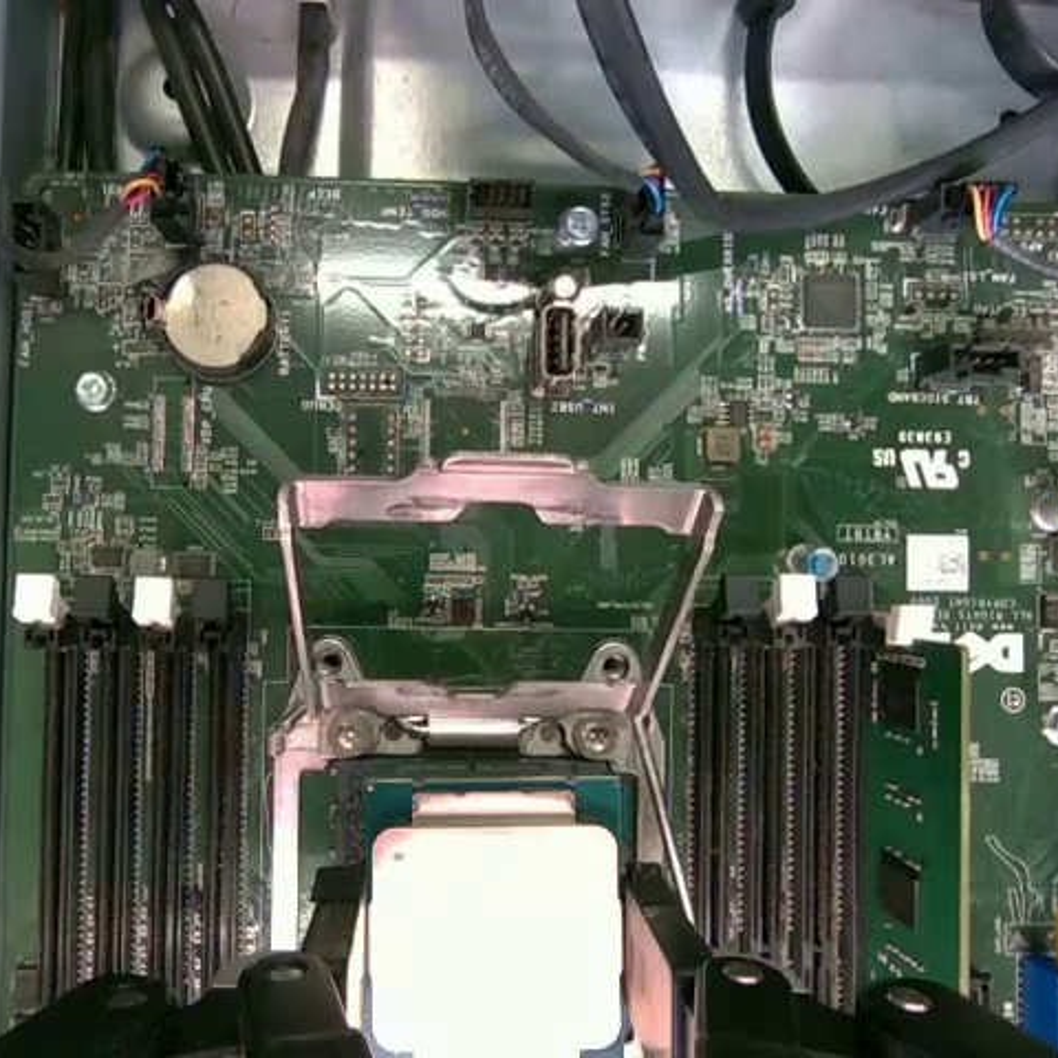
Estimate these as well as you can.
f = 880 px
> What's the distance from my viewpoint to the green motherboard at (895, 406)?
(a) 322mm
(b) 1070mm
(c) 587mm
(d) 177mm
d
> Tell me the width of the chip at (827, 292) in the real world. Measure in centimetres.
1.1cm.
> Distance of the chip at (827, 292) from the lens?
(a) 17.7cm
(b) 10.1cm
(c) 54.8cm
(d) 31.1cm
a
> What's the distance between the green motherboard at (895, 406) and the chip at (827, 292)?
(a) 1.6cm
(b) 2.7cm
b
